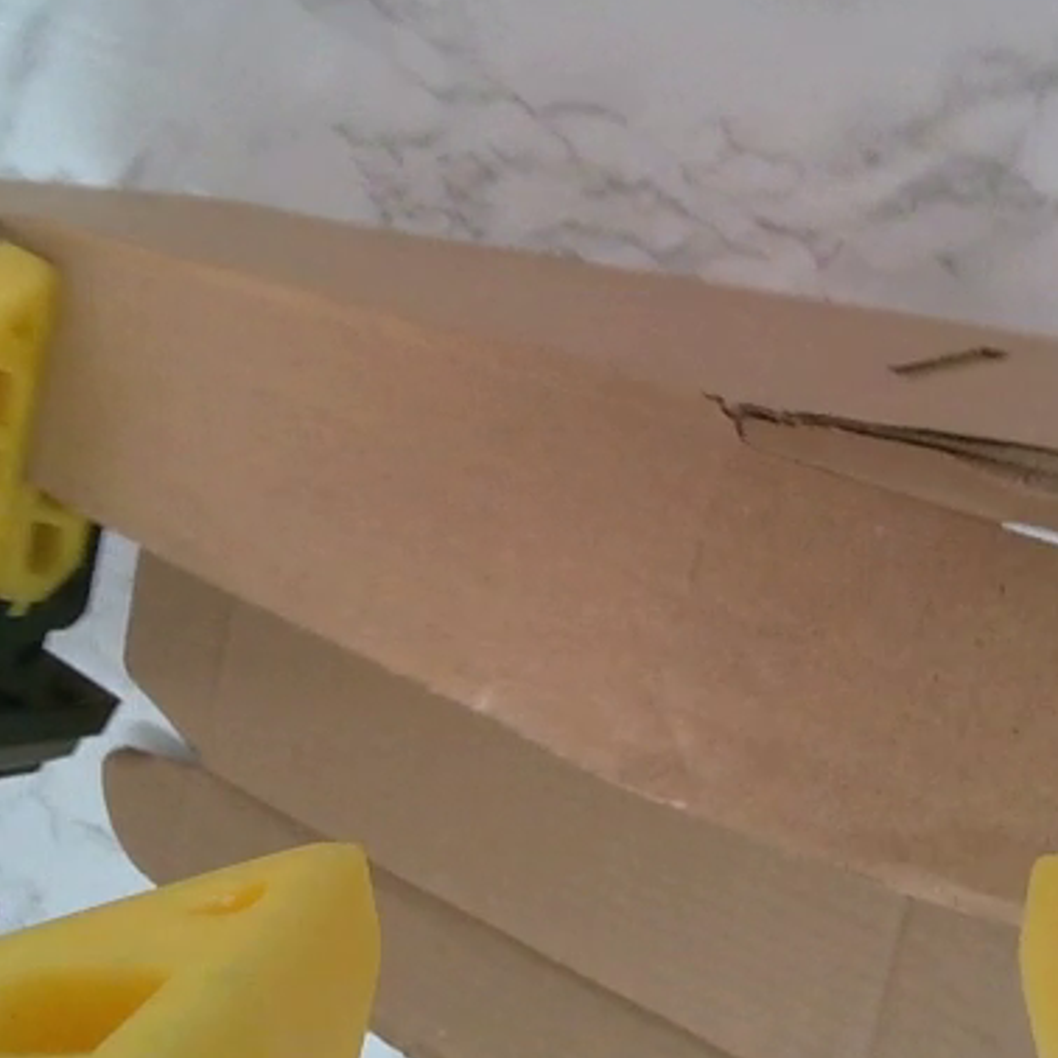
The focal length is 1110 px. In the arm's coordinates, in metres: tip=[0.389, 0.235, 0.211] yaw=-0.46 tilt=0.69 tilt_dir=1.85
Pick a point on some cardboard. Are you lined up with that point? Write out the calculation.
Cardboard: pixel (835, 986)
Going straight down, the gripper lands at: (859, 813)
Error right in the image ≈ -0.071 m
Error up in the image ≈ -0.087 m
Image right, in the arm's axes = (cos(yaw), sin(yaw)) = (cos(-0.46), sin(-0.46)) = (0.896, -0.444)
Image up, in the arm's axes = (-sin(yaw), cos(yaw)) = (0.444, 0.896)
Move = error right * image right + error up * image up = -0.071 * (0.896, -0.444) + (-0.087) * (0.444, 0.896) = (-0.102, -0.046) m
New position = tip + move = (0.389, 0.235) + (-0.102, -0.046) = (0.287, 0.189) m
Distance to move = sqrt((-0.102)^2 + (-0.046)^2) = 0.112 m
Lined up (within 0.02 m)? 0.112 >= 0.02, so no
